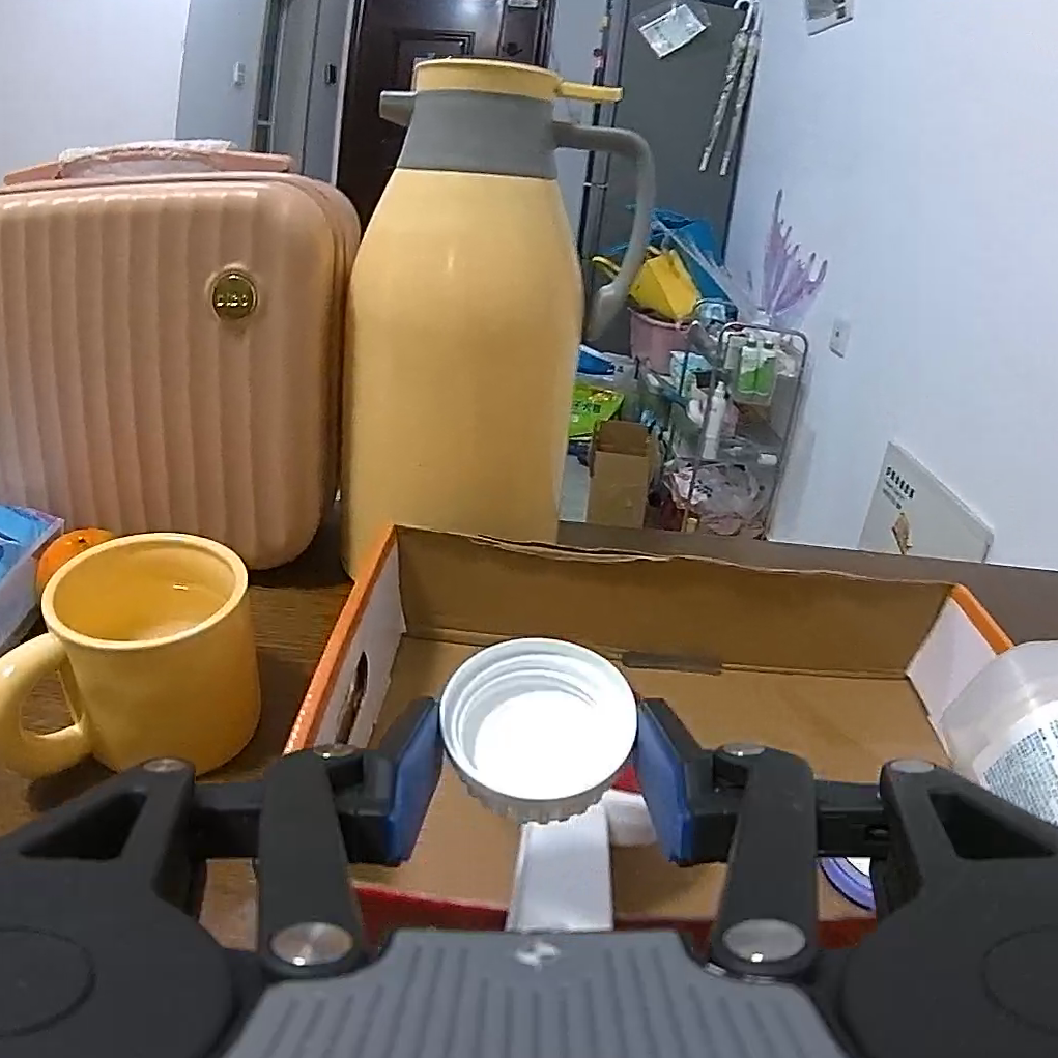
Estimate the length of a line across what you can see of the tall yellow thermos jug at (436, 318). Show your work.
Actual span ≈ 13.2 cm
Opposite edges: (348, 303), (579, 343)
Span in the image = √((579 − 348)² + (343 − 303)²) = 234 px
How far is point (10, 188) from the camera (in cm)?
36.5
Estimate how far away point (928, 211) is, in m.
1.327
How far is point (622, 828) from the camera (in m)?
0.245
